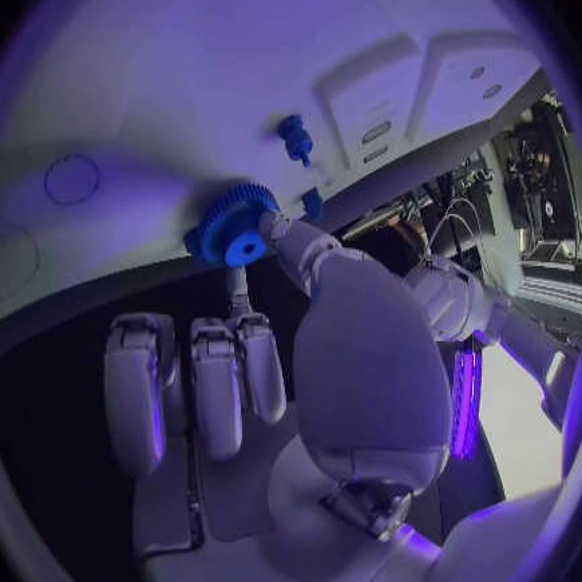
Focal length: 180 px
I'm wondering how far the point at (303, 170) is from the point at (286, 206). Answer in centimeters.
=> It's about 6.1 centimeters.
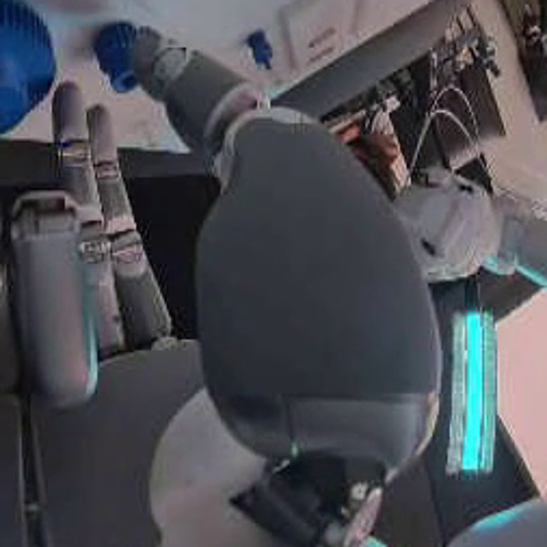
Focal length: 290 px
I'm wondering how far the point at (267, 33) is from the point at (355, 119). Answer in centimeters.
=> It's about 146.3 centimeters.
